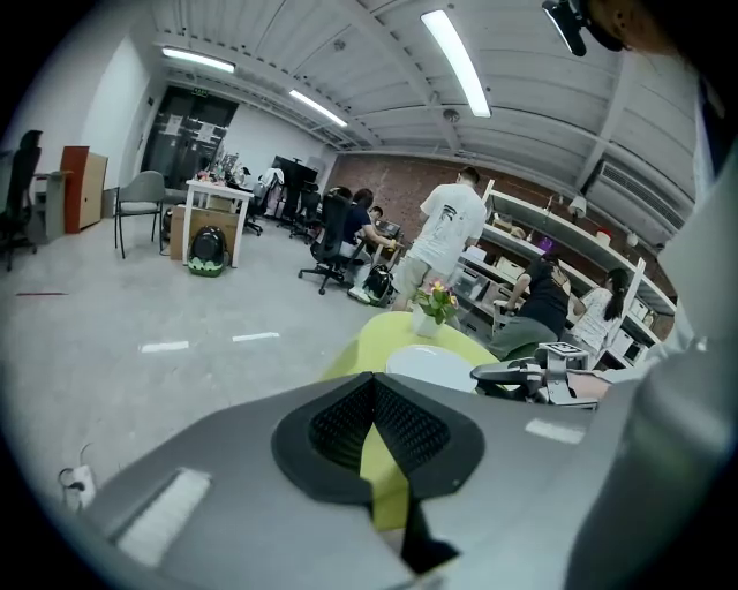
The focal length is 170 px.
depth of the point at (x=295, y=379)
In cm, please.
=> Roughly 83.2 cm from the viewpoint.
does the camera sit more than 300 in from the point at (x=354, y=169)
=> Nope
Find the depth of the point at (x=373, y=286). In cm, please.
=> 200.7 cm from the camera.
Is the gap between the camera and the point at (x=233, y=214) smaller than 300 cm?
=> Yep
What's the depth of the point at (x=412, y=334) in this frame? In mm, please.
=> It's about 427 mm away.
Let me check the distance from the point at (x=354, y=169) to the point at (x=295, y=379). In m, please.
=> roughly 4.663 m
